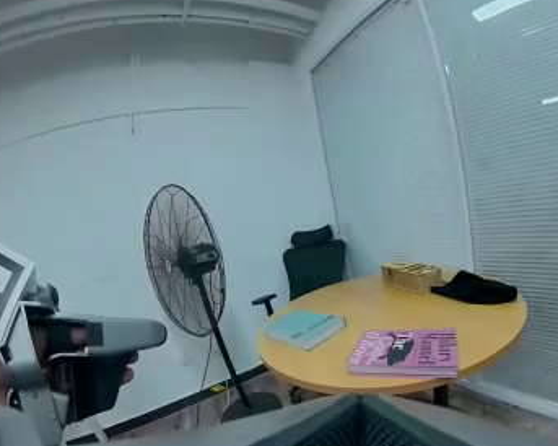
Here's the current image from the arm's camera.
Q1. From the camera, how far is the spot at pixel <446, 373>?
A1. 0.32 m

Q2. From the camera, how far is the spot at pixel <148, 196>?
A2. 1.75 m

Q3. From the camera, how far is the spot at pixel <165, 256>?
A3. 1.31 m

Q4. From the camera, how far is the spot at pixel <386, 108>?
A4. 1.29 m

